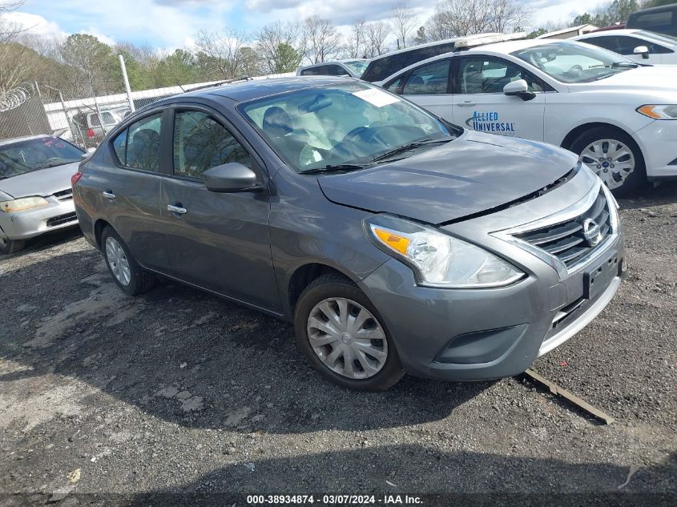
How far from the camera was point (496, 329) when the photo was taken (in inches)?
107

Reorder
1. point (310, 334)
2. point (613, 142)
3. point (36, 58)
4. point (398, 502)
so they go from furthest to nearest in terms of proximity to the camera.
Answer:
point (36, 58), point (613, 142), point (310, 334), point (398, 502)

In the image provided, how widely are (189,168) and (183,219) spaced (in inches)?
14.2

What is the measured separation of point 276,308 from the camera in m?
3.62

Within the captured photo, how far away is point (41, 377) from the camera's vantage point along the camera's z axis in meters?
4.19

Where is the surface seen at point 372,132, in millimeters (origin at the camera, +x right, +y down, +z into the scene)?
(225, -810, 3871)

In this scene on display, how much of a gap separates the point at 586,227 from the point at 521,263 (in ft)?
1.78

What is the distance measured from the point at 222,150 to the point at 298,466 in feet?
6.80

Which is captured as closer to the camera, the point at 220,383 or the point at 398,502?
the point at 398,502

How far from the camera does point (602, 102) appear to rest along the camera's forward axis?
588 cm

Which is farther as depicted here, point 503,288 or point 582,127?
point 582,127

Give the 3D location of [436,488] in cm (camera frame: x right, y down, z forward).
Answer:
(43, 103, 252)

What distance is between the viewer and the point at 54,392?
12.9 feet

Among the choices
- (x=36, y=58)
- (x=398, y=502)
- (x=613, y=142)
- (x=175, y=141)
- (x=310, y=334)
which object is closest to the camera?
(x=398, y=502)

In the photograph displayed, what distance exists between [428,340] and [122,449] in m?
1.78

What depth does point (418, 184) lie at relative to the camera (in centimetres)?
310

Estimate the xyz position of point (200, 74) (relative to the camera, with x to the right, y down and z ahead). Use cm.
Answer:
(-924, -1198, 3875)

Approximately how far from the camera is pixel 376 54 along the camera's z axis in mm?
37812

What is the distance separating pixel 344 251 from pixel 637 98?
14.0ft

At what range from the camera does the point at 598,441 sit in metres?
2.65

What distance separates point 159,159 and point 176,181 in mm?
345

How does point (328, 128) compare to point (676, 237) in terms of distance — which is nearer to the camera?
point (328, 128)

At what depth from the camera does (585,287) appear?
2.87 metres
